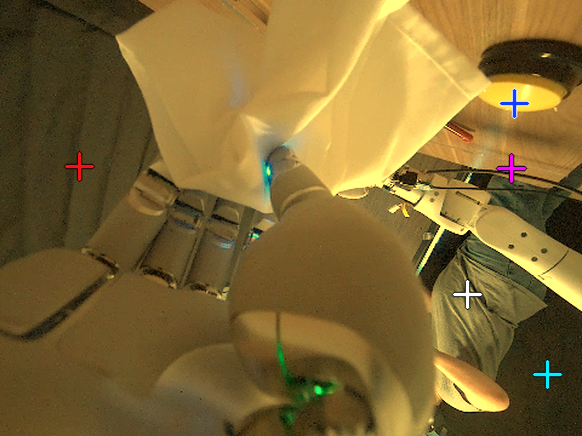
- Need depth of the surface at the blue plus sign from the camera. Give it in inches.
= 13
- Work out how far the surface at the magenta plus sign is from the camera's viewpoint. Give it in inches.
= 33
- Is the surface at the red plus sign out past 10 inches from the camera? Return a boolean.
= True
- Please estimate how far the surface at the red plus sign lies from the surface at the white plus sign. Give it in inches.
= 68
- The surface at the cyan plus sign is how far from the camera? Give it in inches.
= 65
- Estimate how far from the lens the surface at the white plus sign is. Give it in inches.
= 59
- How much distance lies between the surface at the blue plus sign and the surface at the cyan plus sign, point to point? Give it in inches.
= 75
